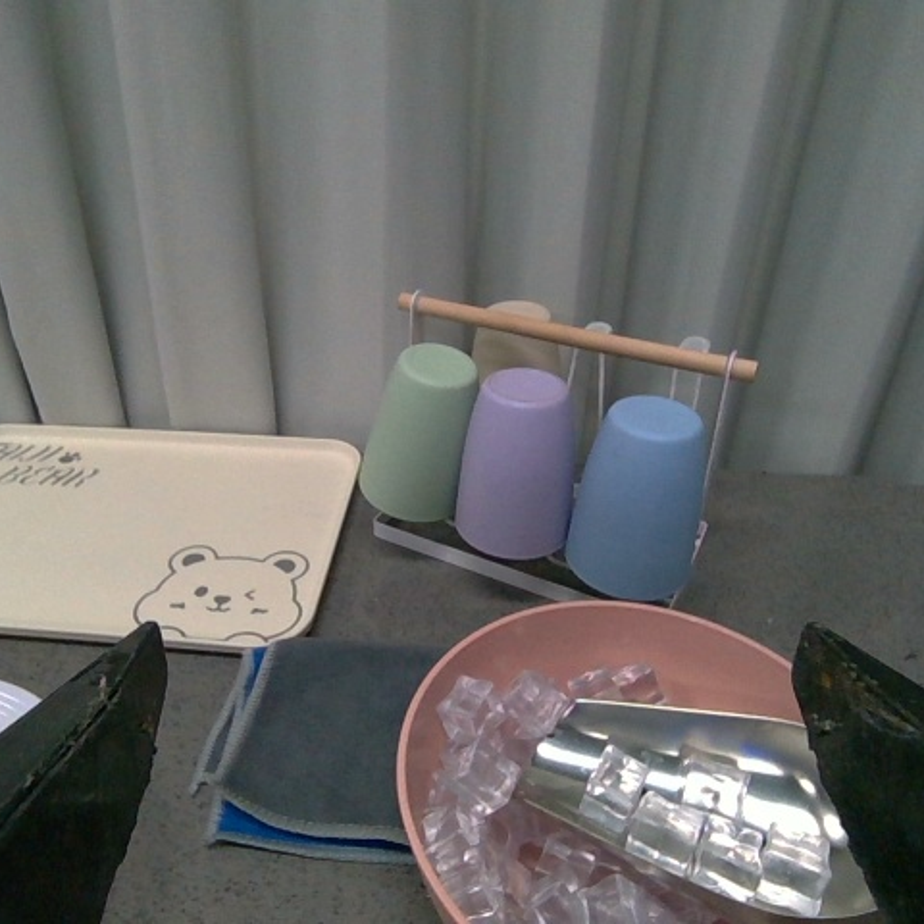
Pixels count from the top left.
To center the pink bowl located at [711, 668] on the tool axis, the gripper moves 14.5 centimeters to the right and 20.4 centimeters down.
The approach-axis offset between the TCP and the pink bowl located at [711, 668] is 20.3 centimeters.
